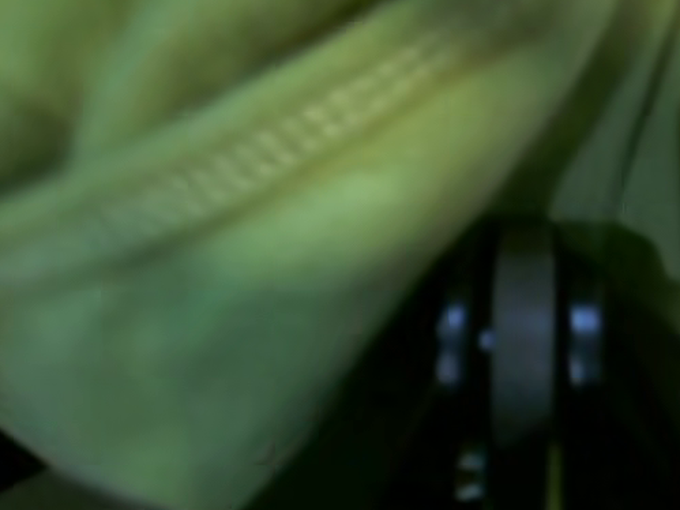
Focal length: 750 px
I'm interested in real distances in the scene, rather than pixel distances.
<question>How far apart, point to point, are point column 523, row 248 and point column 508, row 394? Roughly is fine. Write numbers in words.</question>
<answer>Two centimetres.</answer>
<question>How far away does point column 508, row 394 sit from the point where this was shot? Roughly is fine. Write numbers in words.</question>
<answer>Nine centimetres.</answer>
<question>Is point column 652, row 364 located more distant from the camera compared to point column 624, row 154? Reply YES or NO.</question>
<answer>NO.</answer>
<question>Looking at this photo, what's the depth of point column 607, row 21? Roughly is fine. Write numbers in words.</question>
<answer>Ten centimetres.</answer>
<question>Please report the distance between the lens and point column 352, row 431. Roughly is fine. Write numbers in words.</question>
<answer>Eight centimetres.</answer>
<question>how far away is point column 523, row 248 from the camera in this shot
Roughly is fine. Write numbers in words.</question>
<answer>Ten centimetres.</answer>
